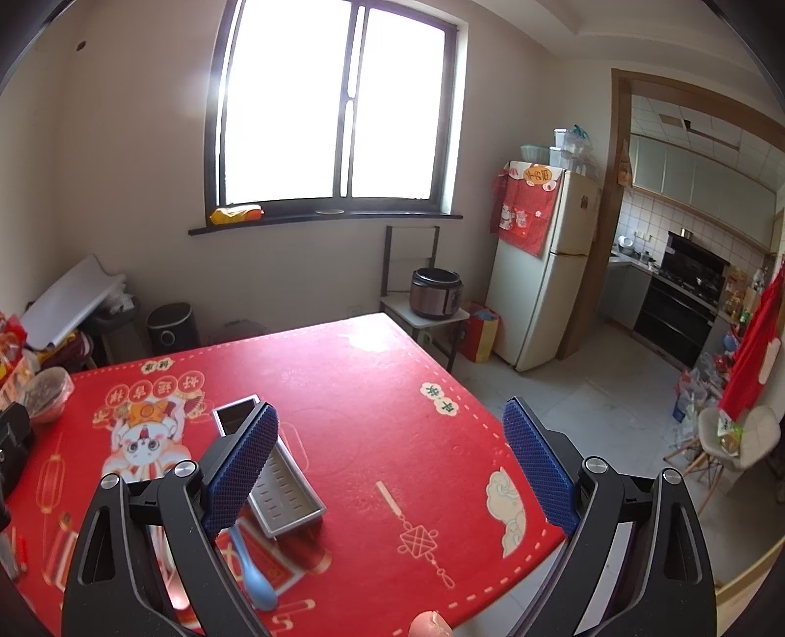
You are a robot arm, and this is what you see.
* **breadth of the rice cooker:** 0.27 m
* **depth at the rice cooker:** 1.50 m
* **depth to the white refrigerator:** 1.70 m
